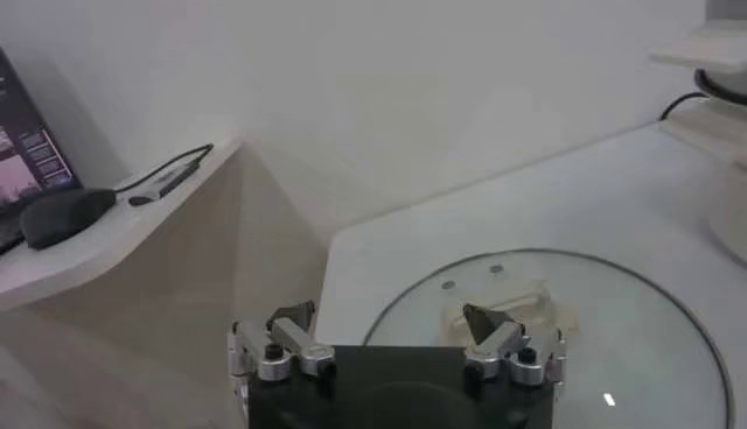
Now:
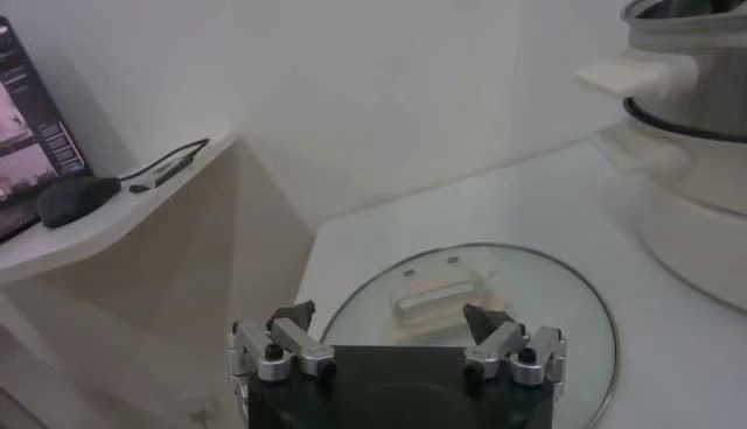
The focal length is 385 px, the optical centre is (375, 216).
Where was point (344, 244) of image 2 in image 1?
[365, 254]
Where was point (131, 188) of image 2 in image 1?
[131, 200]
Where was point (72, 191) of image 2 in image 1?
[63, 206]
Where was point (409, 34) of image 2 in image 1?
[430, 25]
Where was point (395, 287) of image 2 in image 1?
[434, 301]
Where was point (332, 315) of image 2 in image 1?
[366, 333]
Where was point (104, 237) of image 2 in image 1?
[105, 258]
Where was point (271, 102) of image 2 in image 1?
[279, 102]
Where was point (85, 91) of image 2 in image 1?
[72, 96]
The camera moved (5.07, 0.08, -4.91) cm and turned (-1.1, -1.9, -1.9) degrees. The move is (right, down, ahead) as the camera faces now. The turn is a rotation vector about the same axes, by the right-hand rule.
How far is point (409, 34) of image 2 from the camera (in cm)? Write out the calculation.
In image 1: (430, 25)
Lens distortion: small
With the camera's turn undone = (430, 25) rotated by (1.1, 1.9, 1.9) degrees = (450, 17)
Disparity in x = 450 - 409 = 41 px
Pixels from centre = 450 - 375 = 75 px
Depth = (focal length * move right - pixels from centre * move ahead) / disparity = (385 * 5.07 - 75 * (-4.91)) / 41 = (1951.95 - (-368.25)) / 41 = 2320.2 / 41 = 56.6 cm
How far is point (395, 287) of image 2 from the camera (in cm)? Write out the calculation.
In image 1: (434, 301)
Lens distortion: small
With the camera's turn undone = (434, 301) rotated by (1.1, 1.9, 1.9) degrees = (444, 296)
Disparity in x = 444 - 395 = 49 px
Pixels from centre = 444 - 375 = 69 px
Depth = (focal length * move right - pixels from centre * move ahead) / disparity = (385 * 5.07 - 69 * (-4.91)) / 49 = (1951.95 - (-338.79)) / 49 = 2290.74 / 49 = 46.7 cm
